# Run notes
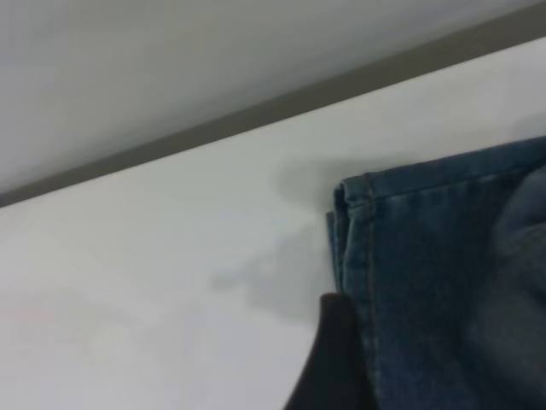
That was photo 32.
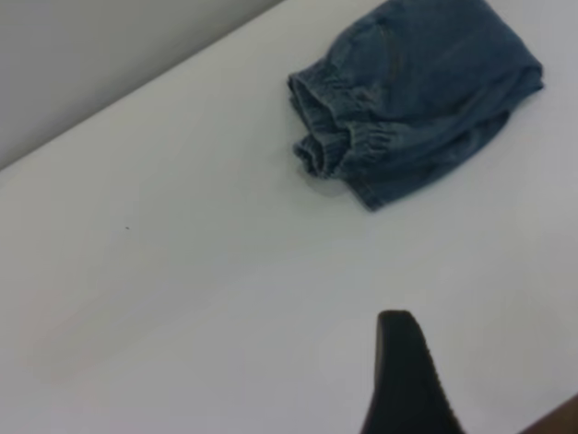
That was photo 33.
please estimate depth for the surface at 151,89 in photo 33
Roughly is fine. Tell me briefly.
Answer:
72 cm from the camera.
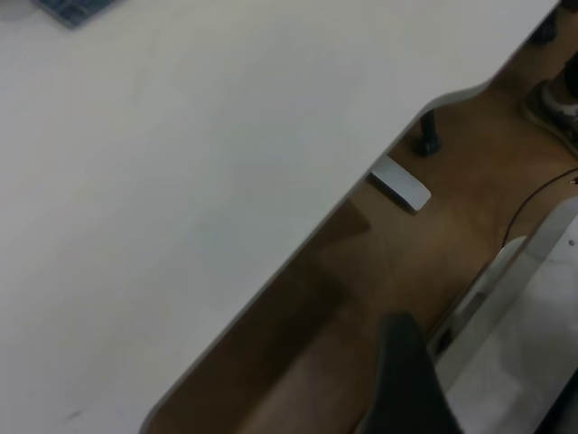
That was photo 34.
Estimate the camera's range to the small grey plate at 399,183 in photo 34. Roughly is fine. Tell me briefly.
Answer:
Approximately 116 cm.
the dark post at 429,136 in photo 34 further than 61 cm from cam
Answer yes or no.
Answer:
Yes.
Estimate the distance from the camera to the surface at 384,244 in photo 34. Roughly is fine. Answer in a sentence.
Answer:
It's about 113 cm away.
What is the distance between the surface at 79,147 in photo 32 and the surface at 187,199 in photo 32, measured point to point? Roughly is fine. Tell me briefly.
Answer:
Approximately 9 cm.
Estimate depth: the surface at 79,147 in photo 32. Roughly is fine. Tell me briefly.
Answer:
Close to 37 cm.
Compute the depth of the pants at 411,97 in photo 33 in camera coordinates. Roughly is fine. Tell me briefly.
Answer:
58 cm or so.
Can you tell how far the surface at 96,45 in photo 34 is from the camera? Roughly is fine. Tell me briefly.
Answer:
Somewhere near 44 cm.
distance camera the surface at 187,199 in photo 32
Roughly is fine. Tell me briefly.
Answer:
Maybe 34 cm.
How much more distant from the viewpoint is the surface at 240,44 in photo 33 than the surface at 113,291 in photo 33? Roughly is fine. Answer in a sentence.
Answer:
It's 12 cm deeper.
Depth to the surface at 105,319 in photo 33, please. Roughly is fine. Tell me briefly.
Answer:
Somewhere near 59 cm.
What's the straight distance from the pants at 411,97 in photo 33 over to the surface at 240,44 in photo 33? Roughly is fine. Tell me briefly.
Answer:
Around 26 cm, point to point.
